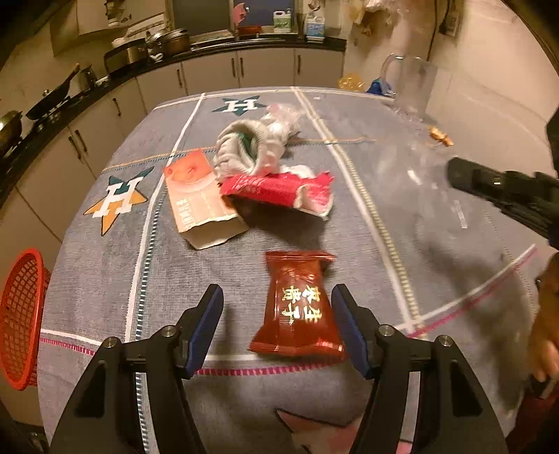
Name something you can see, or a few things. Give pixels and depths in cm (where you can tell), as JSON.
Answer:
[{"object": "grey star-patterned tablecloth", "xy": [98, 286], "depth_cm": 13.5}, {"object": "orange-and-cream carton", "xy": [199, 206], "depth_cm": 16.2}, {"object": "red mesh basket", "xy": [21, 325]}, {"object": "torn red-and-white wrapper", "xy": [280, 192], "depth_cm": 13.7}, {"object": "dark red snack packet", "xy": [297, 307], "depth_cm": 10.6}]

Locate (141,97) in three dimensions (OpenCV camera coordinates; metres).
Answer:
(-0.972, -0.962, 1.077)

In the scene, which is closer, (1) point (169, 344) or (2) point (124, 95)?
(1) point (169, 344)

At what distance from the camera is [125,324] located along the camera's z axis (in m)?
0.121

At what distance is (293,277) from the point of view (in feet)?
0.384

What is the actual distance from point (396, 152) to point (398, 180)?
7.1cm

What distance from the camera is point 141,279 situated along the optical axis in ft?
0.475

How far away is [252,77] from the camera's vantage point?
3.726 feet

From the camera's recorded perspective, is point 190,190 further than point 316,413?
Yes

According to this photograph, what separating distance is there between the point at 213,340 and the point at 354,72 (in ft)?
4.656

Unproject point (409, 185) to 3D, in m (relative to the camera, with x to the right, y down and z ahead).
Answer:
(0.157, -0.055, 0.217)

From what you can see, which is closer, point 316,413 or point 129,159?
point 316,413

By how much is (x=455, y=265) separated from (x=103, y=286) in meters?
0.323

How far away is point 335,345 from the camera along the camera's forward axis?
96 millimetres

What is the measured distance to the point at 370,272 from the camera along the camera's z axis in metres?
0.153

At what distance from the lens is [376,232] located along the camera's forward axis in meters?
0.176

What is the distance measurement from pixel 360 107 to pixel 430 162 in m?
0.196

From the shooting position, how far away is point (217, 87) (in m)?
1.160
